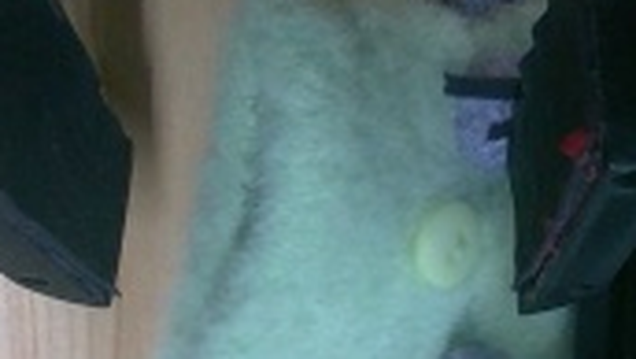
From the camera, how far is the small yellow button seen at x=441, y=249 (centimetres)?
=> approx. 9.7 cm
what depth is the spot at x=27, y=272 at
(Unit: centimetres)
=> approx. 8.9 cm
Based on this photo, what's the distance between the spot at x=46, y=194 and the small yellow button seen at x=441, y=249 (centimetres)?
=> approx. 4.5 cm
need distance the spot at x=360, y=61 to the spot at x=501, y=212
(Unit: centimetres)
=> approx. 2.7 cm
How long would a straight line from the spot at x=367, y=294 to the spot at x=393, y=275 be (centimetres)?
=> approx. 0.4 cm
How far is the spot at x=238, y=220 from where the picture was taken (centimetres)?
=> approx. 9.4 cm
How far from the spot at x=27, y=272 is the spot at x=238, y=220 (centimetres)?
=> approx. 2.3 cm
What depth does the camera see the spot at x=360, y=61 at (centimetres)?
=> approx. 9.0 cm
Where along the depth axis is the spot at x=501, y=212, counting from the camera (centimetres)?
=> approx. 10.1 cm
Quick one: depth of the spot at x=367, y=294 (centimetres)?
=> approx. 9.6 cm
